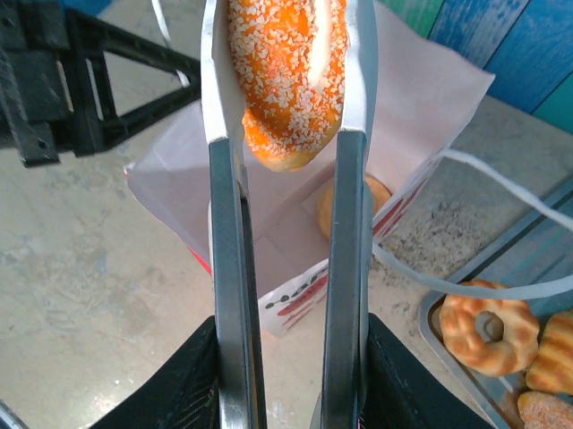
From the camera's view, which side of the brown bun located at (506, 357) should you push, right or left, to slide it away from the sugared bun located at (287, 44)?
left
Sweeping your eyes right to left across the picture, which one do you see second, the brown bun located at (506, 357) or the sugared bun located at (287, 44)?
the sugared bun
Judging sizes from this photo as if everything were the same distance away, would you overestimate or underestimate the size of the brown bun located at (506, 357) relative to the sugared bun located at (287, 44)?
underestimate
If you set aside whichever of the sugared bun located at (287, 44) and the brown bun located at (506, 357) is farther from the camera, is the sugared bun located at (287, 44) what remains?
yes
